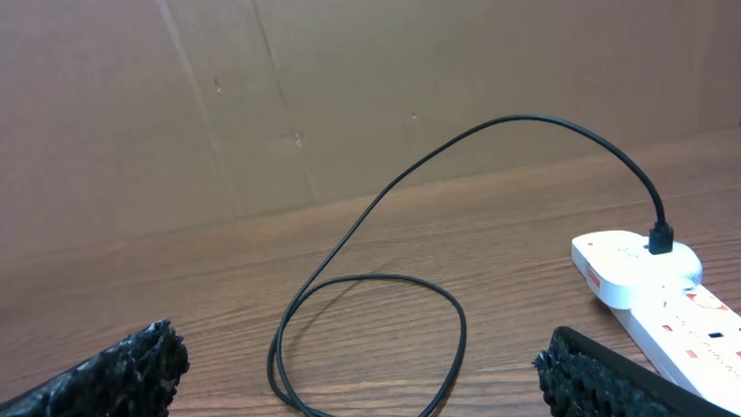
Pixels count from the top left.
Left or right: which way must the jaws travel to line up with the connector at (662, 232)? Right.
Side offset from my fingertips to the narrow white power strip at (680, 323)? 8.5 in to the right.
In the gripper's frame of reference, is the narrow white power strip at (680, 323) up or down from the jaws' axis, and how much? 4.3 in down.
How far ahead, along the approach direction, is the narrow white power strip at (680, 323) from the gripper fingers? 5.2 in.
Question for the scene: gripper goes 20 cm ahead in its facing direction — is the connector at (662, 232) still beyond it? No.
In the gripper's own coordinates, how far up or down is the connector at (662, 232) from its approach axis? 2.2 in down.
